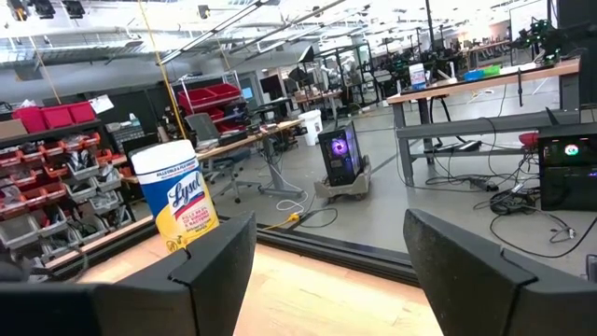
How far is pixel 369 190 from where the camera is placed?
271.1cm

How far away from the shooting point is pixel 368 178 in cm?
282.1

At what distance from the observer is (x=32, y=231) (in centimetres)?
176.8

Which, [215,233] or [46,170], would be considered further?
[46,170]

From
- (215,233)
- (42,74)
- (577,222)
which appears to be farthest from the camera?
(42,74)

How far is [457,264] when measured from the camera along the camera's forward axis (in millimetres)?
76

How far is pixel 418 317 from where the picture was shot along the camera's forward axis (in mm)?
305

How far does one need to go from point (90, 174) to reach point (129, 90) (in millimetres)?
2841

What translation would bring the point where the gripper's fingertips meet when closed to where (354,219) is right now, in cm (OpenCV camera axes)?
(39.3, 35.5, 218.3)

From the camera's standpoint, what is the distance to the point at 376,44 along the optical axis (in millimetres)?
4830

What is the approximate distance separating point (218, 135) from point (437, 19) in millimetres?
3459

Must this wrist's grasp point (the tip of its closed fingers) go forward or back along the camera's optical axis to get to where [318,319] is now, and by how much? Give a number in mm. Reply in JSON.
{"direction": "forward", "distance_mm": 229}

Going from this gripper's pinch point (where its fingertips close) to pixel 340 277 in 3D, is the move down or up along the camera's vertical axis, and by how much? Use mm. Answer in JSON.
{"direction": "down", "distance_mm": 123}

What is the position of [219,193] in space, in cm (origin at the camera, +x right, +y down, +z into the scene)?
(-91.5, 26.7, 345.2)

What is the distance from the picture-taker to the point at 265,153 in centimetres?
303.4

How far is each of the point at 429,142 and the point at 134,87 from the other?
3999 millimetres

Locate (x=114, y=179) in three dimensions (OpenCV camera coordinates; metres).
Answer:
(-1.240, 0.064, 2.014)

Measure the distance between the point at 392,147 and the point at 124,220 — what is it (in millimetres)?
2980

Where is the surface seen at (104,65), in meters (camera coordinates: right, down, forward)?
(-2.801, -1.494, 4.323)

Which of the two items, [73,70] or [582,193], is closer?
[582,193]

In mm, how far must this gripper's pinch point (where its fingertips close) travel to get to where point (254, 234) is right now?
27

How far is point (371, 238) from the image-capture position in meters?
1.98

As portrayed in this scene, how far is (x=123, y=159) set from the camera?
2.18m

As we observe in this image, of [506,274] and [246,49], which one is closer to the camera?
[506,274]

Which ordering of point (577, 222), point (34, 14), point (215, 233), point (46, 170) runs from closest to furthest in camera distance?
point (215, 233)
point (577, 222)
point (46, 170)
point (34, 14)

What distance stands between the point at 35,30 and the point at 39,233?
306.5cm

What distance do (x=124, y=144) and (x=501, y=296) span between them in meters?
2.41
